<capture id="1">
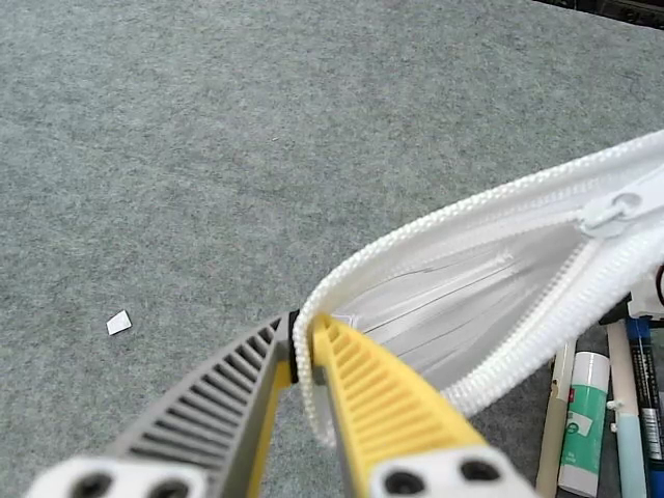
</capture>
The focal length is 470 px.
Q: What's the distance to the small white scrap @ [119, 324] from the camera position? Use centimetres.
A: Maybe 31.6 cm.
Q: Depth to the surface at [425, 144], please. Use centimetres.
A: Around 37.6 cm.
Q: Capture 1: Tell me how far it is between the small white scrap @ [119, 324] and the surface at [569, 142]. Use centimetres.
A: Looks like 36.5 cm.
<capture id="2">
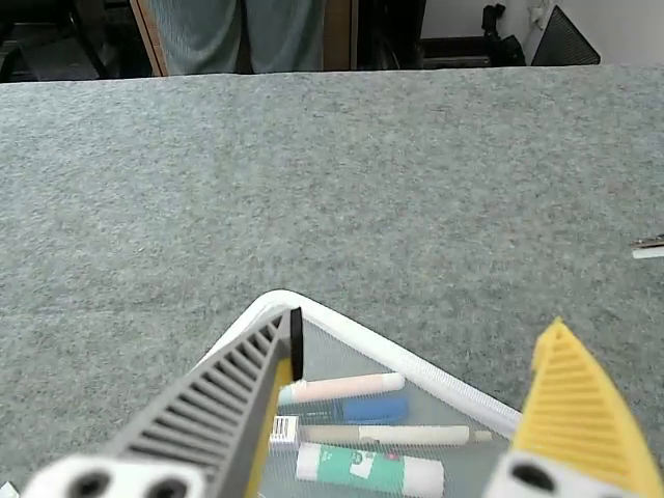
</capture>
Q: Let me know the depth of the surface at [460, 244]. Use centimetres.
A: It's 37.5 cm away.
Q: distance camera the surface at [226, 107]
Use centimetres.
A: Approximately 48.5 cm.
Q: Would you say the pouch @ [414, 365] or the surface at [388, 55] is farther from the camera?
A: The surface at [388, 55] is farther.
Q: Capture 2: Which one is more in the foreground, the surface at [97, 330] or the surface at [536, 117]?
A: The surface at [97, 330] is closer.
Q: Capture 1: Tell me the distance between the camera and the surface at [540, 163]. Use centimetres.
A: 37.0 cm.
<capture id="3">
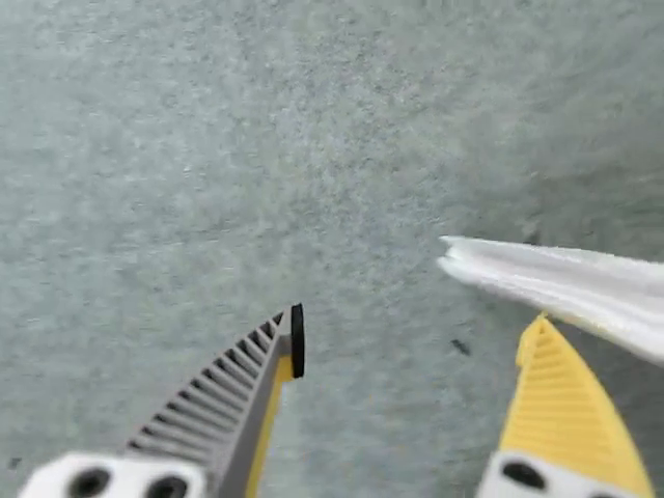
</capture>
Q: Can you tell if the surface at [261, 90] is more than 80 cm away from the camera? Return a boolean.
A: false
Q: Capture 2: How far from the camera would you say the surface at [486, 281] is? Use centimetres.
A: I'd estimate 35.4 cm.
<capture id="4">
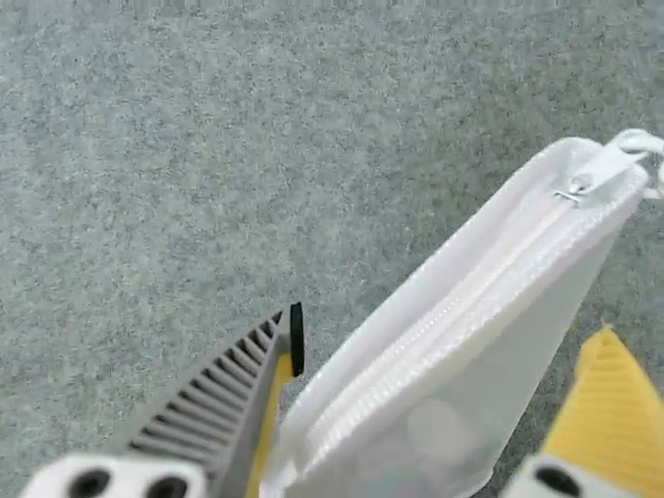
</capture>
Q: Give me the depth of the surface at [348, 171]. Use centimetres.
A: 31.3 cm or so.
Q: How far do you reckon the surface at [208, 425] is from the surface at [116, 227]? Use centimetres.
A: Looks like 24.9 cm.
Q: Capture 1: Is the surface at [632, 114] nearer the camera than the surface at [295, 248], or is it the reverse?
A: Looks like the surface at [295, 248].
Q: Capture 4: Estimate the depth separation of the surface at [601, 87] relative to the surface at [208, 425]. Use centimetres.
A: I'd say 24.1 cm.
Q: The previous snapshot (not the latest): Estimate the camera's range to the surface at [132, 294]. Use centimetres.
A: It's 34.7 cm away.
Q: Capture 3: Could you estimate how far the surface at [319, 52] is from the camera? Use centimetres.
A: Looks like 36.4 cm.
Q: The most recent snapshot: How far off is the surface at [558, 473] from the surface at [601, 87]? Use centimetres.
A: About 33.3 cm, straight-line.
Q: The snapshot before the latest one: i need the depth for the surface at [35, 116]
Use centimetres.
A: 39.5 cm or so.
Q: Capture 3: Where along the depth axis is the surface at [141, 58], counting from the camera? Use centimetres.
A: Roughly 39.0 cm.
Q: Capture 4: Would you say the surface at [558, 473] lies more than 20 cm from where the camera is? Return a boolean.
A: false
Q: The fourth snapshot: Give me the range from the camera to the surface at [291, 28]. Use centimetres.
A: I'd say 33.6 cm.
